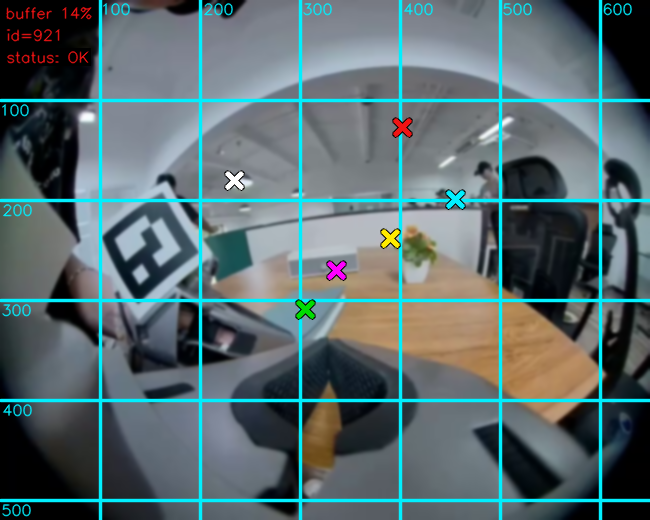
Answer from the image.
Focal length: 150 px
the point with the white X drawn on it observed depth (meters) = 2.88
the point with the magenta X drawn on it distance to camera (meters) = 0.54
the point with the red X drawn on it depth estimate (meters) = 3.15
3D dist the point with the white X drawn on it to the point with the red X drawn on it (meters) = 4.52
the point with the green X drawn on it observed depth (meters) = 0.32
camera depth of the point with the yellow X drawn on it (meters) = 0.96
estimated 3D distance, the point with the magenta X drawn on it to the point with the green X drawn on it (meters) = 0.24
